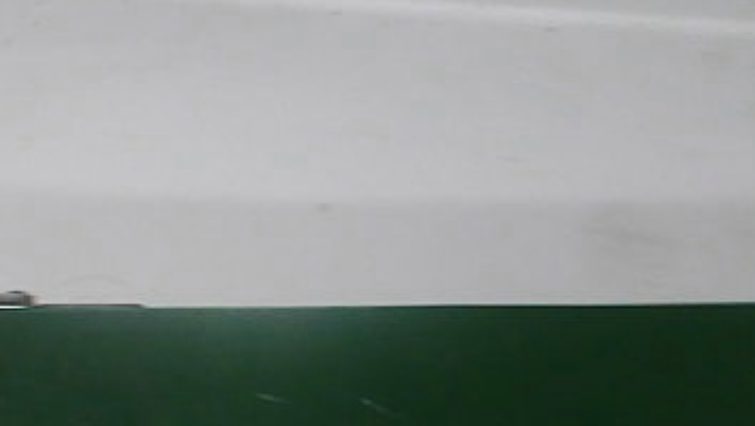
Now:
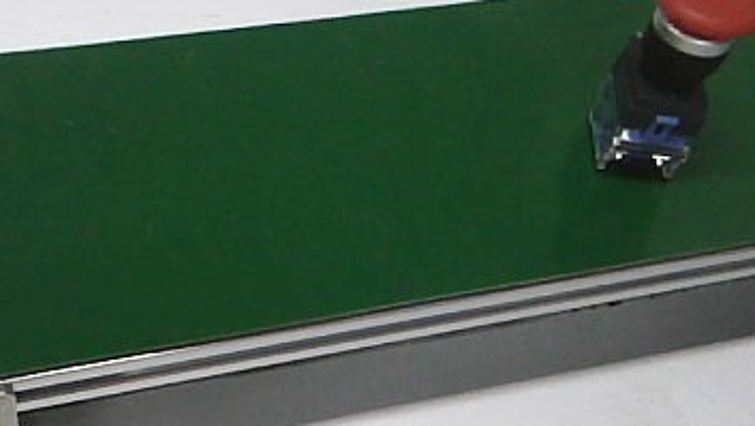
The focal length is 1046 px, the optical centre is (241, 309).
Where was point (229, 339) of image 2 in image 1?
out of view
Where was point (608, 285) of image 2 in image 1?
out of view
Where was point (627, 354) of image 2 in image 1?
out of view
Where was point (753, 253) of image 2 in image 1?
out of view
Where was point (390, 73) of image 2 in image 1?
out of view
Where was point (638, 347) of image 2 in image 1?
out of view
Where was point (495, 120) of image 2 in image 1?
out of view
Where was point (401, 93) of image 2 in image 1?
out of view
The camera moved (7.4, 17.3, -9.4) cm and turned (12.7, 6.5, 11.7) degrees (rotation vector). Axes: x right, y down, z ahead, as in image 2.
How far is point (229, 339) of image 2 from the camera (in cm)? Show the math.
In image 1: out of view, so can't triangulate
Depth ≈ 35.2 cm
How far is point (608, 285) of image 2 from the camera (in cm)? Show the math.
In image 1: out of view, so can't triangulate
Depth ≈ 38.7 cm
